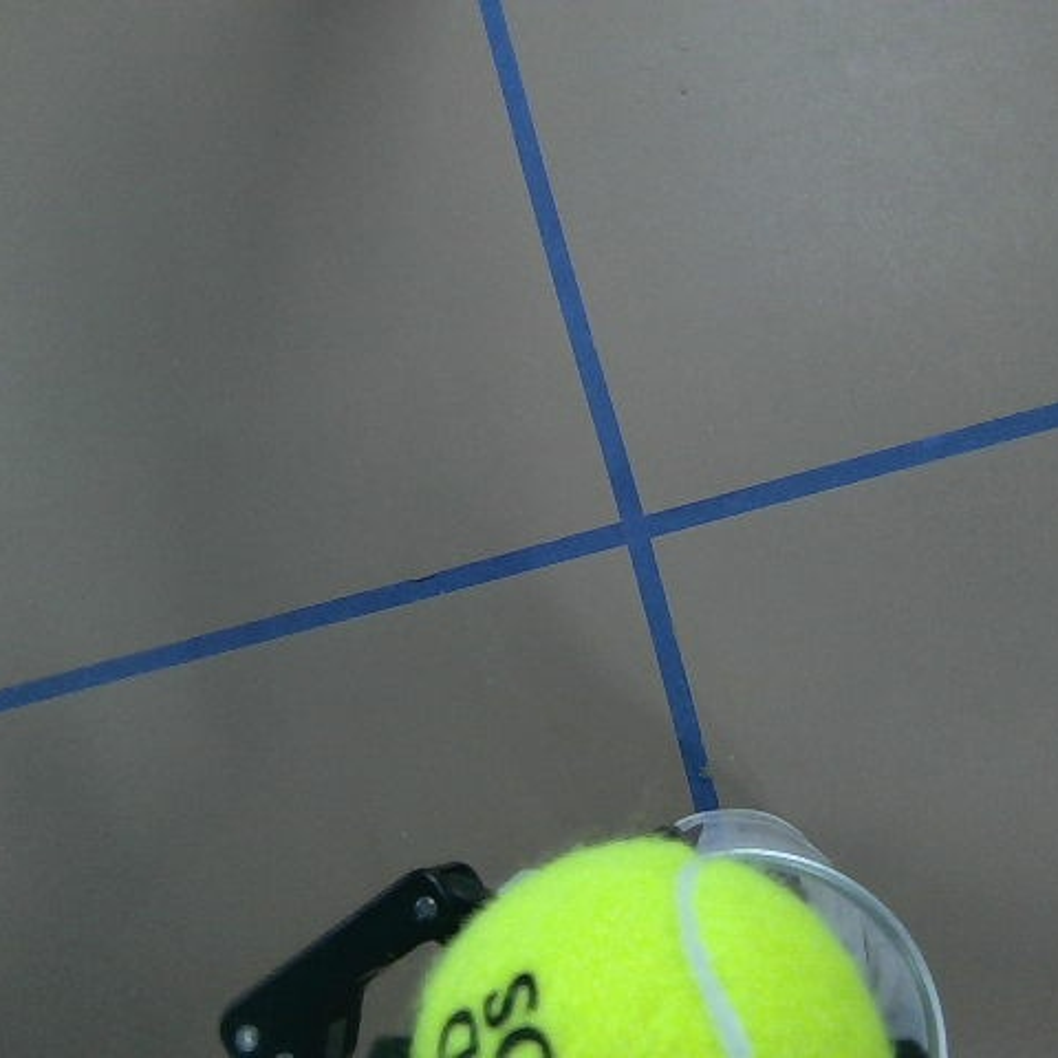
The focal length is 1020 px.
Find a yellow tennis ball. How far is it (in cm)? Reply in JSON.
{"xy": [629, 948], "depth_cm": 13.8}
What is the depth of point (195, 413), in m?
0.473
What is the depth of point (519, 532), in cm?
44.0
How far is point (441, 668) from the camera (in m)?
0.437
